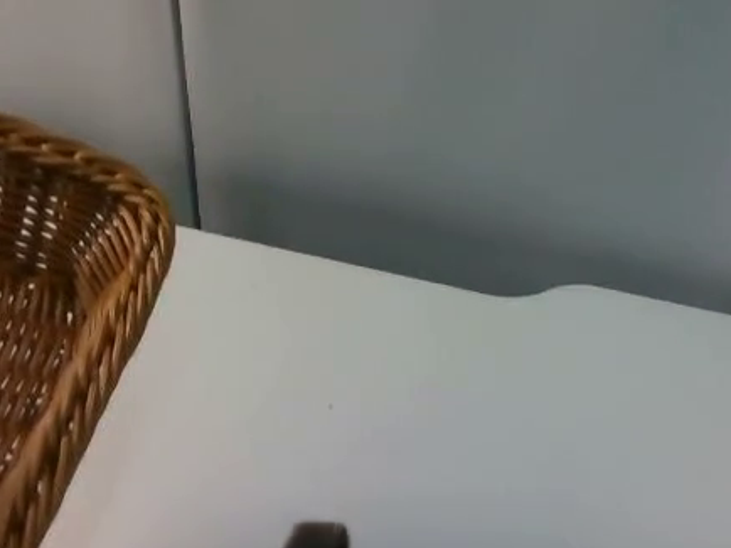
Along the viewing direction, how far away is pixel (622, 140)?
63.0 cm

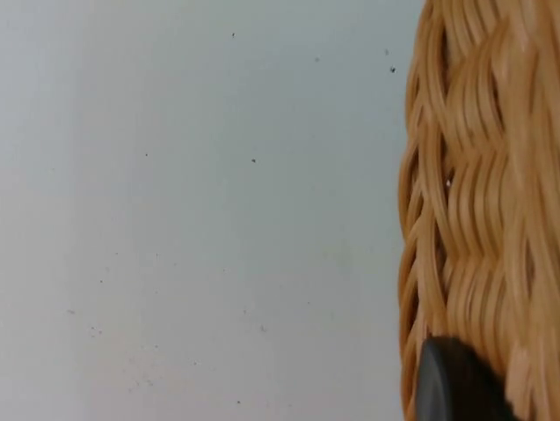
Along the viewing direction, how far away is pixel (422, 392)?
11.2 cm

